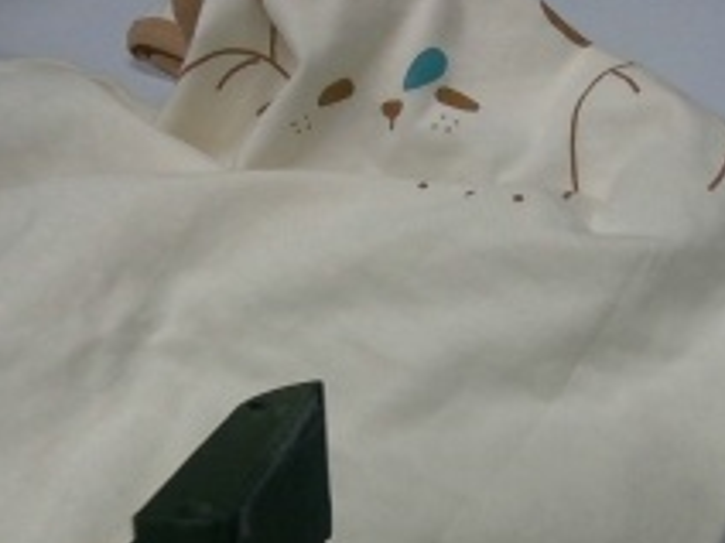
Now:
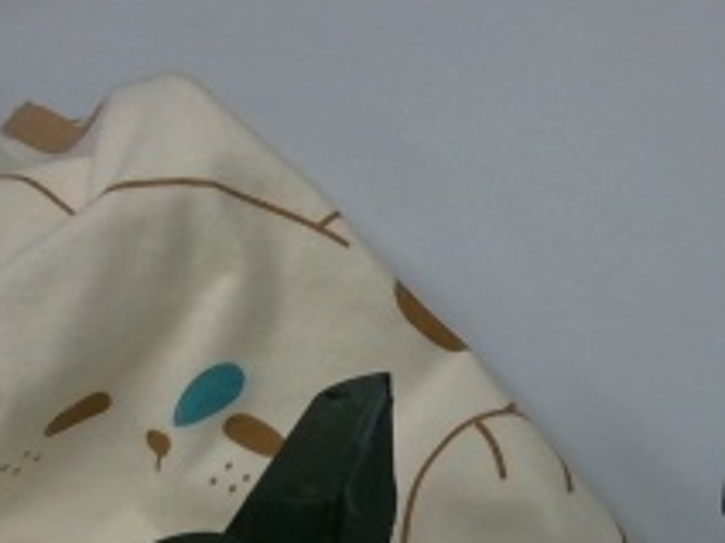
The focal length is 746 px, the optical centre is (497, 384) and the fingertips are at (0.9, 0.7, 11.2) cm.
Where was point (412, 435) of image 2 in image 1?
[561, 92]
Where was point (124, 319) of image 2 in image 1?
[369, 16]
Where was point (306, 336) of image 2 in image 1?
[484, 36]
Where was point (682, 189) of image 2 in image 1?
out of view
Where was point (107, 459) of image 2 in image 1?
[351, 134]
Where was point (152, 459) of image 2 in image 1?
[386, 123]
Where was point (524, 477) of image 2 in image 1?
[651, 91]
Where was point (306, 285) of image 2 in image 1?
[481, 1]
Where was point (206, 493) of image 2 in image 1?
[430, 134]
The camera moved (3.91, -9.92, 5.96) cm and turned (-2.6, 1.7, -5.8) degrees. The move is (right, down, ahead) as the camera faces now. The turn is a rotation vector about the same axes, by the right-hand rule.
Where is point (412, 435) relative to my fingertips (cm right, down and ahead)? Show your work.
In image 1: (561, 92)
Lens distortion: small
With the camera's turn undone = (561, 92) rotated by (2.6, -1.7, 5.8) degrees = (571, 60)
Disparity in y = 60 - 435 = -375 px
Pixels from centre = 60 - 384 = -324 px
Depth = (focal length * move down - pixels from centre * move ahead) / disparity = (746 * (-9.92) - (-324) * 5.96) / (-375) = (-7400.32 - (-1931.04)) / (-375) = -5469.28 / (-375) = 14.6 cm
Right of the camera = (x - centre x) * depth / focal length = (412 - 497) * 14.6 / 746 = -1.7 cm
Down from the camera = (y - centre y) * depth / focal length = (435 - 384) * 14.6 / 746 = 1.0 cm
Offset = (right, down, depth) - fingertips = (-1.7, 1.0, 14.6) - (0.9, 0.7, 11.2) = (-2.6, 0.3, 3.4) cm
Would the fingertips close on that exact spot? no
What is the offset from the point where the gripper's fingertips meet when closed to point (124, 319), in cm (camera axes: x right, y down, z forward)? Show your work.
In image 1: (369, 16)
Lens distortion: small
With the camera's turn undone = (369, 16) rotated by (2.6, -1.7, 5.8) degrees = (384, -42)
Disparity in y = -42 - 319 = -361 px
Pixels from centre = -42 - 384 = -426 px
Depth = (focal length * move down - pixels from centre * move ahead) / disparity = (746 * (-9.92) - (-426) * 5.96) / (-361) = (-7400.32 - (-2538.96)) / (-361) = -4861.36 / (-361) = 13.5 cm
Right of the camera = (x - centre x) * depth / focal length = (124 - 497) * 13.5 / 746 = -6.8 cm
Down from the camera = (y - centre y) * depth / focal length = (319 - 384) * 13.5 / 746 = -1.2 cm
Offset = (right, down, depth) - fingertips = (-6.8, -1.2, 13.5) - (0.9, 0.7, 11.2) = (-7.7, -1.9, 2.3) cm
Would the fingertips close on that exact spot? no
